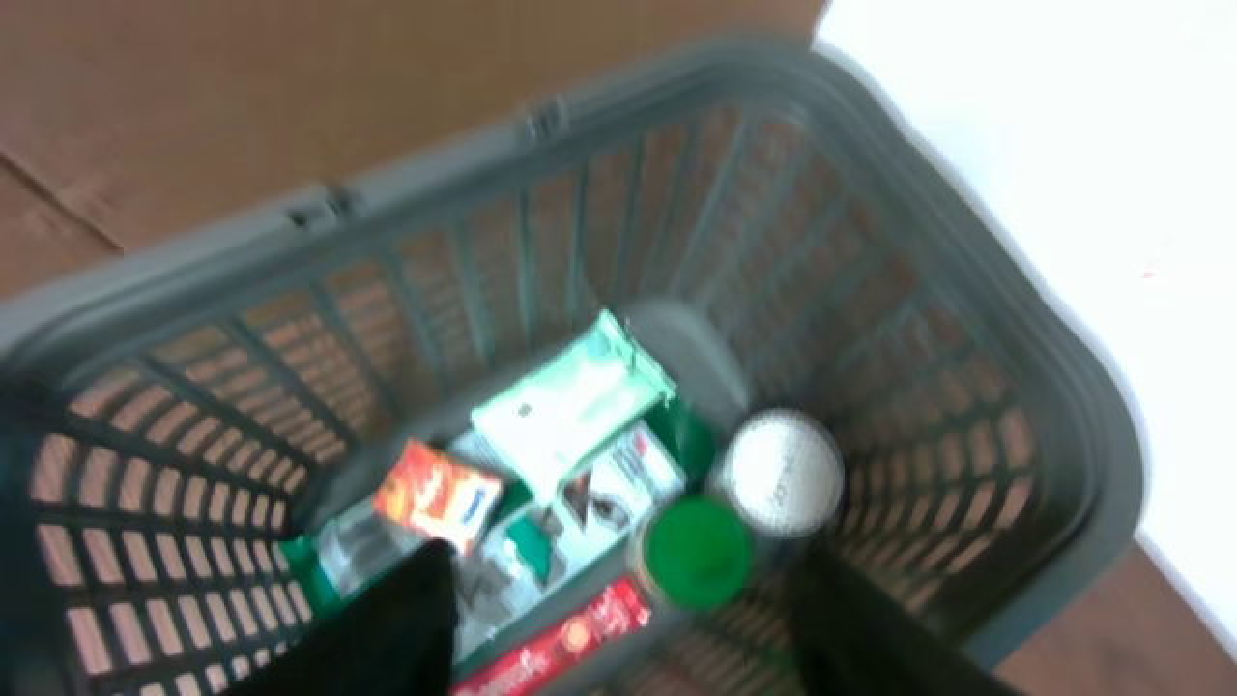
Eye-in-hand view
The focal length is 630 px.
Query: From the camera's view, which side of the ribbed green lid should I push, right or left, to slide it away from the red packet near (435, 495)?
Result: Left.
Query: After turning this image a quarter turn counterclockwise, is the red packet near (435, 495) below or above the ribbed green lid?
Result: Below.
